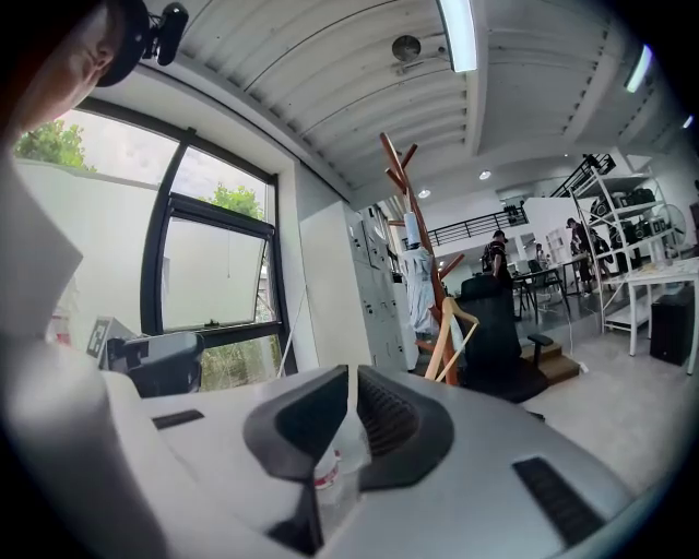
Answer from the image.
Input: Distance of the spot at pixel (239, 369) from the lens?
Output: 1.181 metres.
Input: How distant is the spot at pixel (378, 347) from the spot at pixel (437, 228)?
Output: 6.326 metres.
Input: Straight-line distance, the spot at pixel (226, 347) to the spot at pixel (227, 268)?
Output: 0.658 metres.
